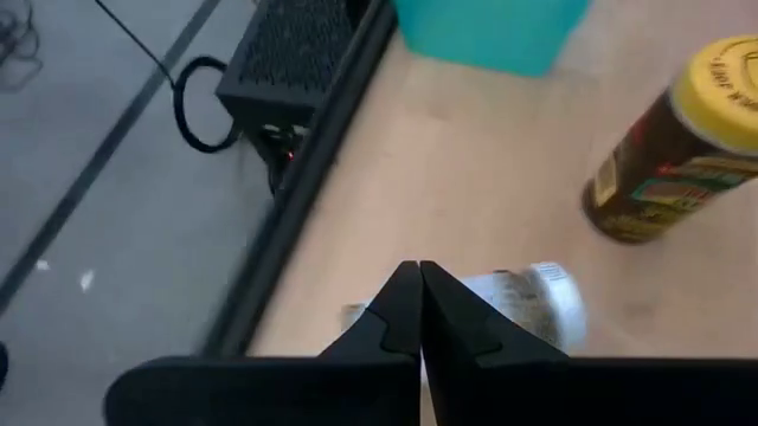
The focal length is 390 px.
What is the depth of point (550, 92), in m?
0.263
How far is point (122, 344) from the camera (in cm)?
106.1
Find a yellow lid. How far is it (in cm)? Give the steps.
Position in the image: (714, 95)
Endpoints: (714, 43), (714, 141)
Size in pixels = 141 - 43 = 98 px
Physical size ≈ 3.6 cm
Distance from the camera = focal length · physical size / size in pixels = 390 · 3.6 / 98 = 14.3 cm
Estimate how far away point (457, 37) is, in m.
0.264
